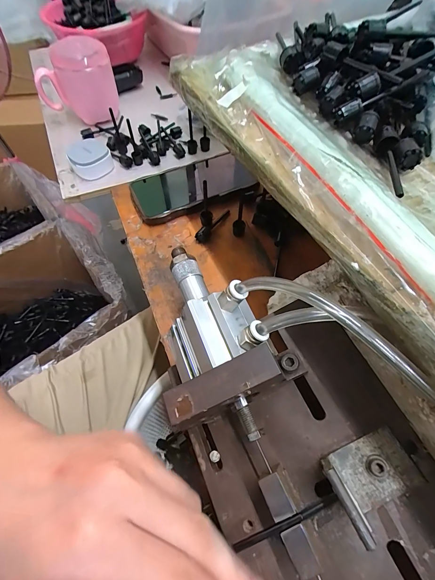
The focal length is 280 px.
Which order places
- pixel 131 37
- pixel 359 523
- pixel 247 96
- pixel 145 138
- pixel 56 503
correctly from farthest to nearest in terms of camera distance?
1. pixel 131 37
2. pixel 145 138
3. pixel 247 96
4. pixel 359 523
5. pixel 56 503

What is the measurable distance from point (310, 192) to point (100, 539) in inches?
7.80

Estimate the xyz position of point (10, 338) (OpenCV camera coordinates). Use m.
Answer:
(-0.539, 0.126, 0.732)

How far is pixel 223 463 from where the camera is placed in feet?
0.69

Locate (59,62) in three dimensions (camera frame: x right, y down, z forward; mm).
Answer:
(-215, -308, 381)

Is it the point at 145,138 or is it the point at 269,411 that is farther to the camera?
the point at 145,138

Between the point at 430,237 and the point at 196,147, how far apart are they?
377mm

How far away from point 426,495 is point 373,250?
15.6cm

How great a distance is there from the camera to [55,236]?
701 mm

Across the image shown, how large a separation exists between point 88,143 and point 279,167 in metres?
0.33

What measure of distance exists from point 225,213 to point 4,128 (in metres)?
1.41

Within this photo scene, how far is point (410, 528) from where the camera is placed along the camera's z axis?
0.17 meters

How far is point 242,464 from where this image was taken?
206mm

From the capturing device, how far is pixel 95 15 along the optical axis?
0.49m

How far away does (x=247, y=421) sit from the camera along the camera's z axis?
18.6 centimetres

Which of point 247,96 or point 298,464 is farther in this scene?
point 247,96

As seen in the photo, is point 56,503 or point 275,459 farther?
point 275,459

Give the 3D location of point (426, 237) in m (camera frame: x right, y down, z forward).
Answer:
(0.103, -0.026, 0.139)

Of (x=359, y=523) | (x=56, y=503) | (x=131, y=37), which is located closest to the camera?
(x=56, y=503)

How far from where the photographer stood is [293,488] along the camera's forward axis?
190mm

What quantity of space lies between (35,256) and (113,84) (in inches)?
18.11

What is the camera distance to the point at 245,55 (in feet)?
0.79

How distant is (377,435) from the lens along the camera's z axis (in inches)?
7.29
